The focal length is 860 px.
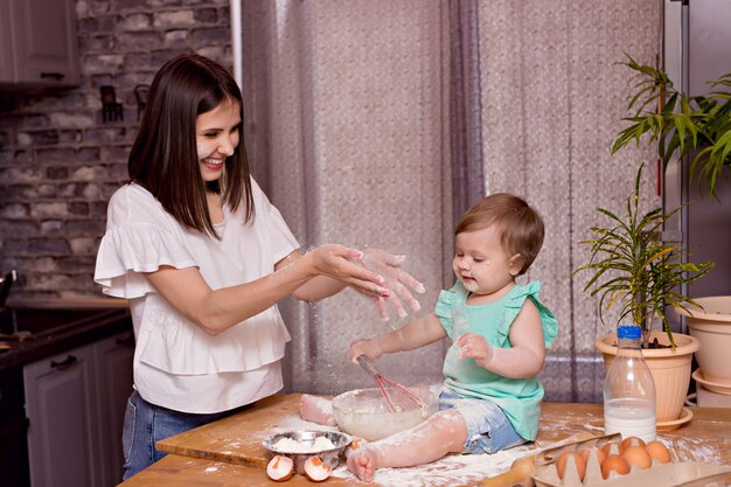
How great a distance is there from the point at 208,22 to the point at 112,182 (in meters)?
0.73

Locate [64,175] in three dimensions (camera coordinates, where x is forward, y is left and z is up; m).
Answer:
(3.38, 1.19, 0.27)

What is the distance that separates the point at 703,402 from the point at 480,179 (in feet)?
3.60

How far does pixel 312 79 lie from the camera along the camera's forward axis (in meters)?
3.03

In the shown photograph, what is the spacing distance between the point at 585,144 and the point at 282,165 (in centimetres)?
105

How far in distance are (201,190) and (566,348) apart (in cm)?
157

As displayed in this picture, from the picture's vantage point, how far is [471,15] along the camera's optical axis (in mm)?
2838

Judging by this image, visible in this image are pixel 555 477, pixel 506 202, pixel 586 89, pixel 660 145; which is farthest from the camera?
pixel 586 89

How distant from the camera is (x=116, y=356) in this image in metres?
3.04

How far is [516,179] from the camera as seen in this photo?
113 inches

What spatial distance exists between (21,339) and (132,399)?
103cm

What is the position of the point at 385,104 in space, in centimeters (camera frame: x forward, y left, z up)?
(297, -7, 48)

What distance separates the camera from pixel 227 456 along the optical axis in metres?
1.57

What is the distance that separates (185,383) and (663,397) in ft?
3.12

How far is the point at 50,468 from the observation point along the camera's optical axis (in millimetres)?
2701

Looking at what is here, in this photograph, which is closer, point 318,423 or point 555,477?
point 555,477

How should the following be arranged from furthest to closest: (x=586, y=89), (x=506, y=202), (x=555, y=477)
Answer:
(x=586, y=89) → (x=506, y=202) → (x=555, y=477)

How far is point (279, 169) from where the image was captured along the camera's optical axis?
305cm

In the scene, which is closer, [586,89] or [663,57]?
[663,57]

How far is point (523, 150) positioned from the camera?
286 centimetres

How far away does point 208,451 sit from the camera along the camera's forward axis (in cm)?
159

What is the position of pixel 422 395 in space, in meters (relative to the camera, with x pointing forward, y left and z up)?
(1.69, -0.11, -0.30)
